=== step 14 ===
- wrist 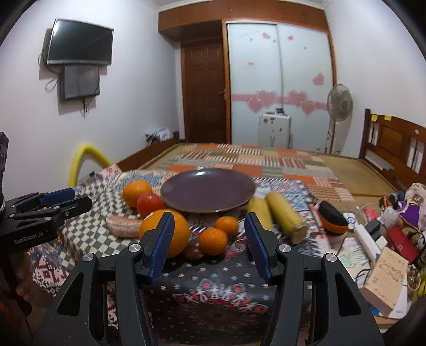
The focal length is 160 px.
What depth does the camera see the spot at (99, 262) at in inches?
2.5 in.
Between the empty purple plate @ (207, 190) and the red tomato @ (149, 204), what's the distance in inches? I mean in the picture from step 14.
5.4 in.
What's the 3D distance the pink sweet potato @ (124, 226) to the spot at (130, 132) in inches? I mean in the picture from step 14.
69.7 in.
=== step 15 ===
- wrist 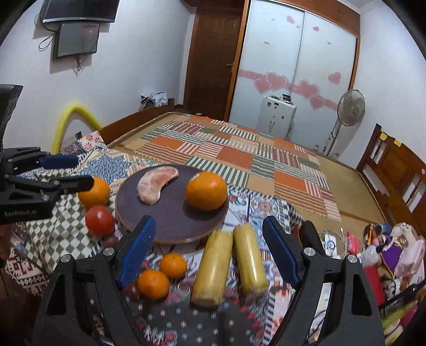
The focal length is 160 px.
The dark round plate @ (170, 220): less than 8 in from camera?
No.
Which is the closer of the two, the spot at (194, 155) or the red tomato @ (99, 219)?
The red tomato @ (99, 219).
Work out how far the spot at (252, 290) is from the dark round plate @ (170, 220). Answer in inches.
6.3 in.
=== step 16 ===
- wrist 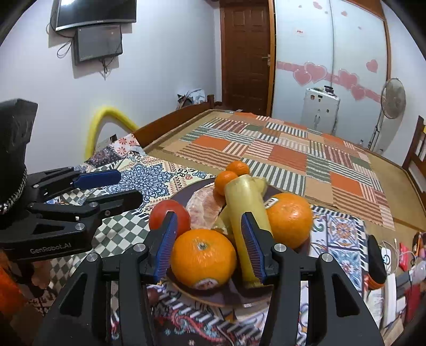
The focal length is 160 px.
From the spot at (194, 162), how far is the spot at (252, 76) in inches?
88.4 in.
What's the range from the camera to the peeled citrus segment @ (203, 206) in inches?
8.2 in.
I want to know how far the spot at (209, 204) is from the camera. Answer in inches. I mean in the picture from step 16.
8.4 in.
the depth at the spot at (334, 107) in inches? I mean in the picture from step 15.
58.6 in.
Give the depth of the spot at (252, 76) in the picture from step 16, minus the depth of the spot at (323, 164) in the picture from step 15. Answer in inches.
45.6 in.
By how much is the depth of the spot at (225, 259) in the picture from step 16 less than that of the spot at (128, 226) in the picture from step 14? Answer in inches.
3.9 in.
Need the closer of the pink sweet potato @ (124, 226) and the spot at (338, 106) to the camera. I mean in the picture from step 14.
The pink sweet potato @ (124, 226).
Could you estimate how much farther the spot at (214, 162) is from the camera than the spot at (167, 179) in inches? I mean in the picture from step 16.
14.7 in.
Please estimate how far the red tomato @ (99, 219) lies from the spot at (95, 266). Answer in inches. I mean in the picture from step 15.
6.5 in.
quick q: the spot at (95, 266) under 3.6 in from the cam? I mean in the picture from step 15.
Yes.
